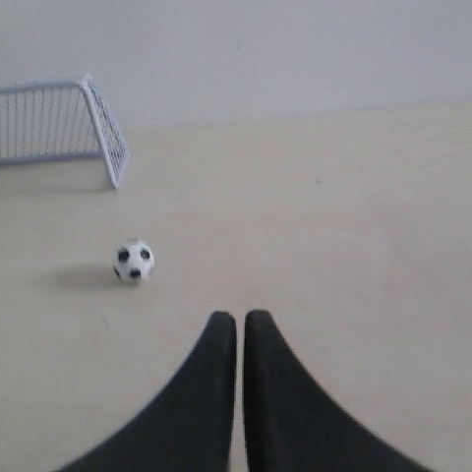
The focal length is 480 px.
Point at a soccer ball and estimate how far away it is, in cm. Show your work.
Position in the image: (134, 260)
Edge pixels: (118, 277), (148, 246)
Size in pixels = √((148 − 118)² + (277 − 246)²) = 43 px
Real size ≈ 3.7 cm
Distance from the camera = focal length × real size / size in pixels = 480 × 3.7 / 43 = 41.3 cm
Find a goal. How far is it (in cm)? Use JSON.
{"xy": [25, 133], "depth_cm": 65.1}
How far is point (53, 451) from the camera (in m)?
0.32
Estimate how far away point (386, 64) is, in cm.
63.7
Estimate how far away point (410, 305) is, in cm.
38.4
